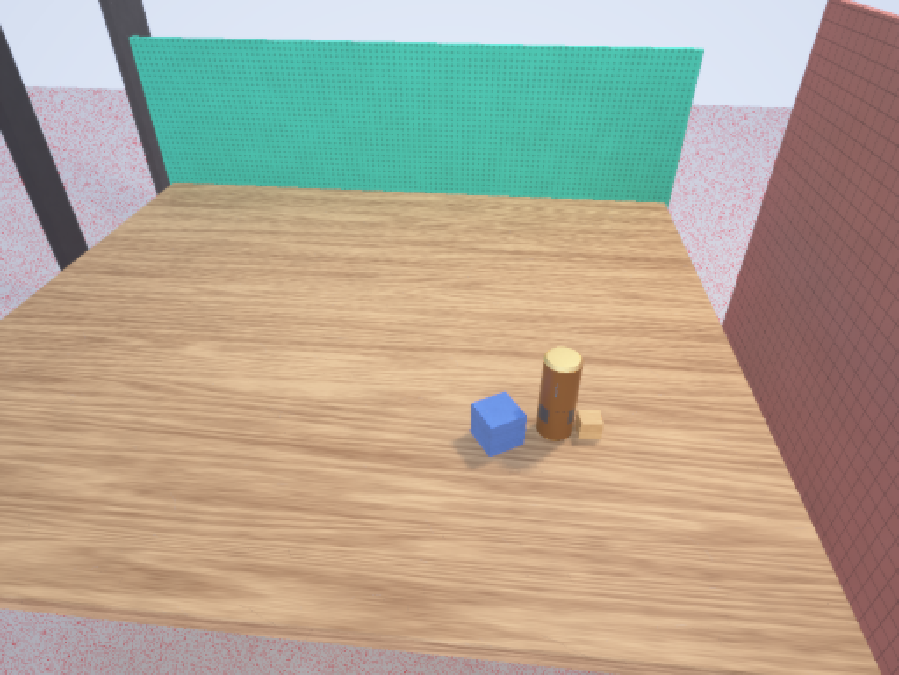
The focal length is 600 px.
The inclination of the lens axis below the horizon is 36 deg.
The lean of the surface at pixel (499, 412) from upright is 90 deg.
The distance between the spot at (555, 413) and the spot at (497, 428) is 0.085m.
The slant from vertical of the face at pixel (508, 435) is 0 deg.
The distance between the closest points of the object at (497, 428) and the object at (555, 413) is 0.028m.
